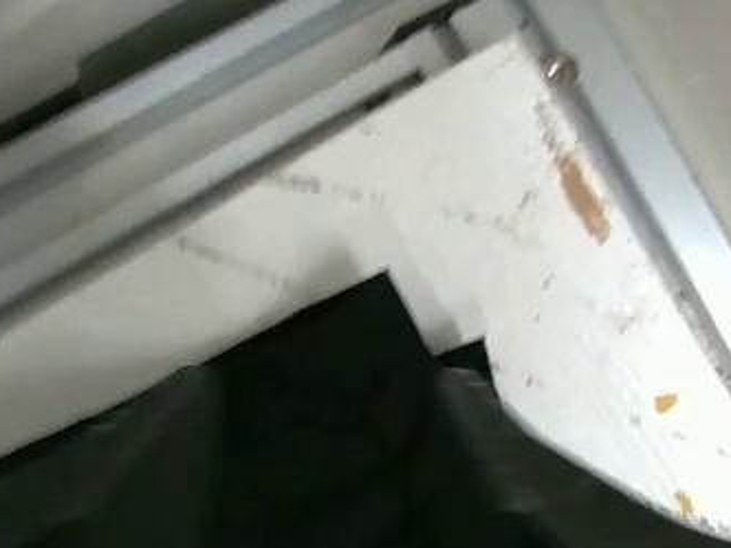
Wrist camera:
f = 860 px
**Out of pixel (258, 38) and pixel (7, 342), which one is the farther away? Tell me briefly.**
Between pixel (258, 38) and pixel (7, 342), the greater distance from the camera belongs to pixel (258, 38).

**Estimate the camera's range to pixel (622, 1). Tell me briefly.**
From the viewpoint of this photo, pixel (622, 1) is 28.1 centimeters away.

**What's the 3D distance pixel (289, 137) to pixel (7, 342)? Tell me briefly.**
distance from pixel (289, 137) to pixel (7, 342) is roughly 10.4 centimeters

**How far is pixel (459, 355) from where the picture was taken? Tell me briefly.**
In this image, the depth of pixel (459, 355) is roughly 26.8 centimeters.

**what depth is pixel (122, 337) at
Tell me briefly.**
The camera is separated from pixel (122, 337) by 24.9 centimeters.

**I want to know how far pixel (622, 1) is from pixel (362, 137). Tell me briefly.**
The Euclidean distance from pixel (622, 1) to pixel (362, 137) measures 9.7 centimeters.

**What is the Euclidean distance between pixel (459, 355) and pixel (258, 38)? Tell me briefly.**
Pixel (459, 355) and pixel (258, 38) sit about 12.8 centimeters from each other.

